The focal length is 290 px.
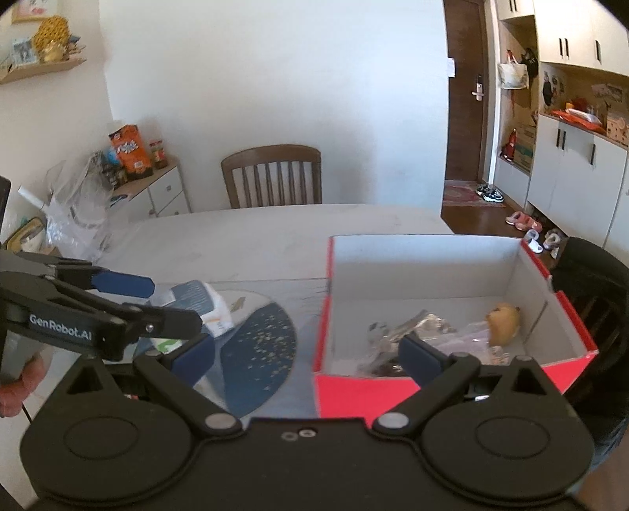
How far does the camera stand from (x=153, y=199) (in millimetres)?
1089

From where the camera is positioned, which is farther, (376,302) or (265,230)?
(265,230)

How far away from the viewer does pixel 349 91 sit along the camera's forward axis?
1074 millimetres

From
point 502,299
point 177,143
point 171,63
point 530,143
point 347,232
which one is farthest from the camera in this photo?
point 530,143

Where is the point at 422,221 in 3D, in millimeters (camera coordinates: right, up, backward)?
(252, 105, -612)

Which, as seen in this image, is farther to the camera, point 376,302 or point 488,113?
point 488,113

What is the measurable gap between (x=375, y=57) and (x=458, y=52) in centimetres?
197.4

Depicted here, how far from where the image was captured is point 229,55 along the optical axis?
3.225 feet

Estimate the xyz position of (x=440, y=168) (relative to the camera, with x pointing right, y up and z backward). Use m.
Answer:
(0.624, 0.481, -1.241)

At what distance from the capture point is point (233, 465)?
0.04 metres

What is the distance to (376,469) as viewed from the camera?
0.133 ft

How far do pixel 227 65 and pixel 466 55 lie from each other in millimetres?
2449

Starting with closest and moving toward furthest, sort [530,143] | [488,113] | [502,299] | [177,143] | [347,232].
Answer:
[502,299] < [347,232] < [177,143] < [530,143] < [488,113]

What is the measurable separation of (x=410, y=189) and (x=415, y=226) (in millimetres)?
821

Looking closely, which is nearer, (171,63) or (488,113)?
(171,63)

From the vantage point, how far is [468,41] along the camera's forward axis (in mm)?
1887

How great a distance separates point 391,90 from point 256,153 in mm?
659

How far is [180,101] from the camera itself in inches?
43.55

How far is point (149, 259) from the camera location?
0.58m

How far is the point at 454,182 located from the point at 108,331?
3258 mm

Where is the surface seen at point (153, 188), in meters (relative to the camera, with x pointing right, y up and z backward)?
(-0.658, 0.343, -1.085)

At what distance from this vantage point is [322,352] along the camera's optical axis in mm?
228

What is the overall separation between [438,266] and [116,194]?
1.22 meters
